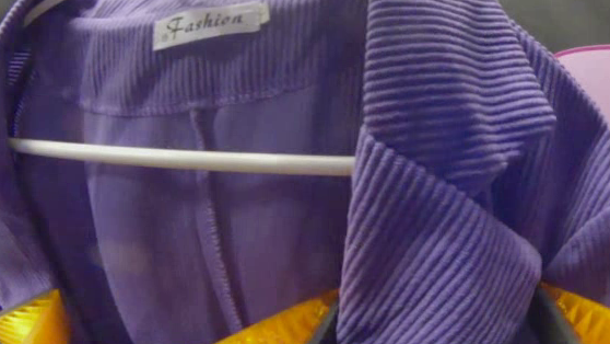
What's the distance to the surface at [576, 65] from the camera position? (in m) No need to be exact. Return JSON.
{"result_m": 0.26}
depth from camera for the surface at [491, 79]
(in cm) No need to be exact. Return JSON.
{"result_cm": 9}
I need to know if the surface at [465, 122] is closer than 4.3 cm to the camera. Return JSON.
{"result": false}
